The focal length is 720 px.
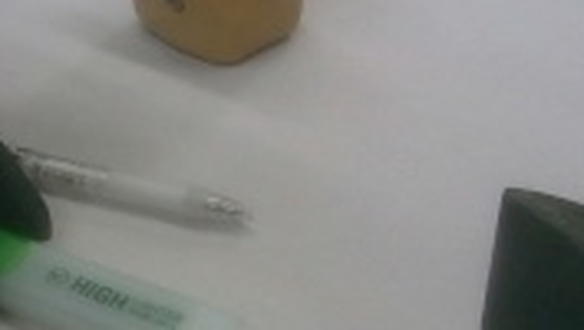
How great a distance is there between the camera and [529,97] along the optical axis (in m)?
0.327

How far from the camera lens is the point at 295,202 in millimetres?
265

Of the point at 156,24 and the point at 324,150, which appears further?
the point at 156,24

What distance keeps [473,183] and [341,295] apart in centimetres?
7.8

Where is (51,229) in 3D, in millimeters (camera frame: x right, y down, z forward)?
(-82, 22, 234)

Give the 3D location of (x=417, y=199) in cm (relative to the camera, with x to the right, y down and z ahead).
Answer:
(4.3, 1.3, 27.0)

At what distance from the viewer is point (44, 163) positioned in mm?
261

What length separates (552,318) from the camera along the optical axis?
92 mm

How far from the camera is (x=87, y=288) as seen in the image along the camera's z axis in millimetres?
207

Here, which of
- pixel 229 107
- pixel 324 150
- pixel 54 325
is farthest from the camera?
pixel 229 107

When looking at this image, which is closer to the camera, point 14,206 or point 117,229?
point 14,206

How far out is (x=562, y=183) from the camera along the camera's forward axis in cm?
28.2

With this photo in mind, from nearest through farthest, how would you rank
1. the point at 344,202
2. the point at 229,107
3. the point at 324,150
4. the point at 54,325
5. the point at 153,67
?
the point at 54,325 < the point at 344,202 < the point at 324,150 < the point at 229,107 < the point at 153,67

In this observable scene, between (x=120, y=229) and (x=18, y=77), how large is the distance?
12.0 centimetres

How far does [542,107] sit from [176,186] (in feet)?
0.529

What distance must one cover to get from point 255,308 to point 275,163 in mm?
74

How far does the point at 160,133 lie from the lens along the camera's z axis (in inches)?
11.57

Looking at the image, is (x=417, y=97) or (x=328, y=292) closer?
(x=328, y=292)

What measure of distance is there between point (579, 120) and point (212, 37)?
0.157 m

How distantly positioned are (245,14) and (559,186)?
144 mm

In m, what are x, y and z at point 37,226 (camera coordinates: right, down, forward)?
(-0.084, 0.020, 0.228)

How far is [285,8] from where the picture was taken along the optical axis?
0.338 metres

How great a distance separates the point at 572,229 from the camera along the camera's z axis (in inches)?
3.57
